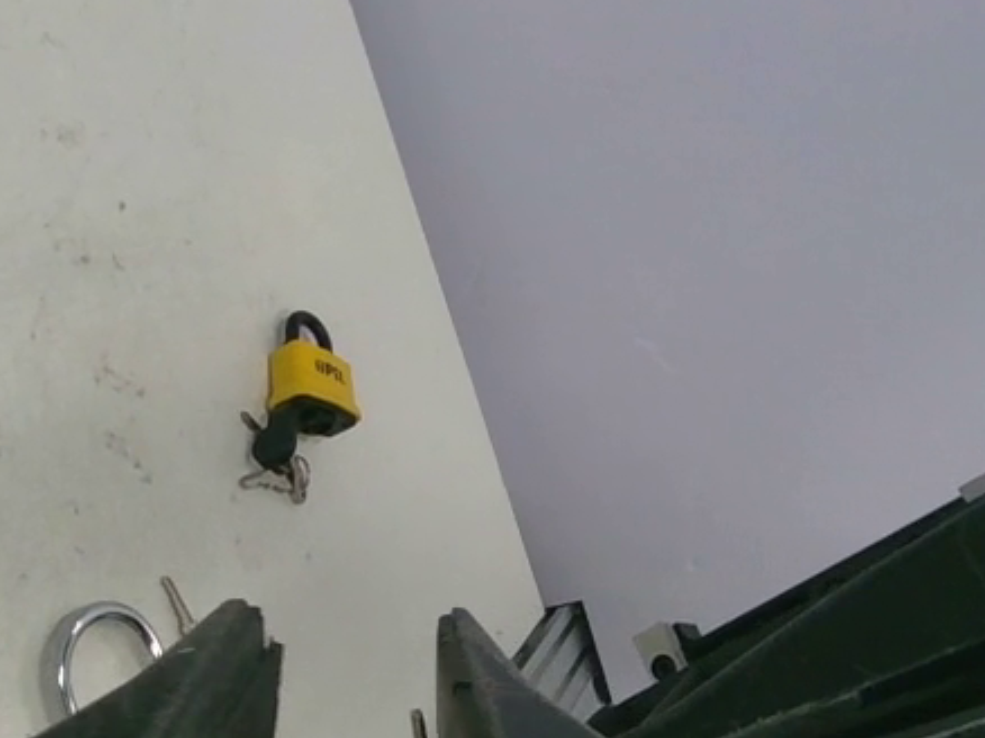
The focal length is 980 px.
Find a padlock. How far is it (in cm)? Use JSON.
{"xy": [311, 376], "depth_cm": 49.2}
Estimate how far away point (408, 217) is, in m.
0.684
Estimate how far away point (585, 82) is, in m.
0.674
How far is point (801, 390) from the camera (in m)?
0.675
